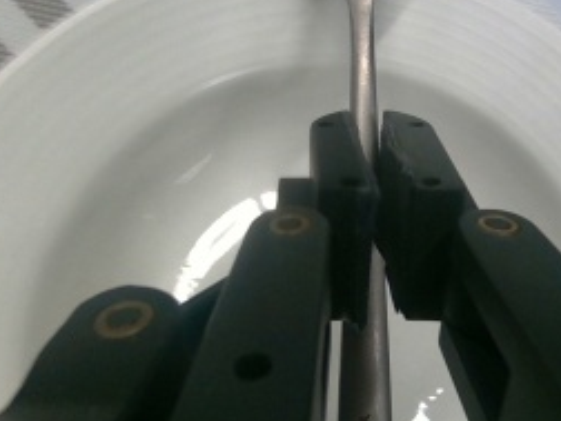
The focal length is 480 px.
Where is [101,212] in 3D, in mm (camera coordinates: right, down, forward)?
(-47, 0, 134)

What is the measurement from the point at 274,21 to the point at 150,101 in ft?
0.127

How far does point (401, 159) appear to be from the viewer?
88 millimetres

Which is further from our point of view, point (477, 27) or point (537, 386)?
point (477, 27)

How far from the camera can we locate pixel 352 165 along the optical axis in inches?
3.46

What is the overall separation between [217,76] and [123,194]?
41mm

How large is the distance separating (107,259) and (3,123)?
0.140ft

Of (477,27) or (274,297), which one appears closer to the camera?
(274,297)

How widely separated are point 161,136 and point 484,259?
94mm

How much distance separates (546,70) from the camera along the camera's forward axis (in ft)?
0.421

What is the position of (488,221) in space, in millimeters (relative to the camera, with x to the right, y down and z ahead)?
(35, 2, 77)

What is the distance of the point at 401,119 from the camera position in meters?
0.103

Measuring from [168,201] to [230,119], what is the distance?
0.030 meters

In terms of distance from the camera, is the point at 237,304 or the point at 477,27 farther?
the point at 477,27

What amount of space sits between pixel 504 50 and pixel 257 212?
86 millimetres

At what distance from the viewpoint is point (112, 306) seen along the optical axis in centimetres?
6.8

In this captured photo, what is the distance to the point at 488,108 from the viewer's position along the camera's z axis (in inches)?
5.23

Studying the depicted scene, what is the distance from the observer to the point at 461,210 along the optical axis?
0.080 m

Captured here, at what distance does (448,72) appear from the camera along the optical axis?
132 mm

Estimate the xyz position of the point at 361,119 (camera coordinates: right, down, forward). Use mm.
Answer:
(18, -20, 105)

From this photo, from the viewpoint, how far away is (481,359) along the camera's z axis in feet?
0.236

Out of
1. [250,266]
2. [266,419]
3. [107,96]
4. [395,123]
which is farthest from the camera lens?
[107,96]

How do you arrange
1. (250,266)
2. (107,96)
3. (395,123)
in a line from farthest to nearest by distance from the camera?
(107,96), (395,123), (250,266)
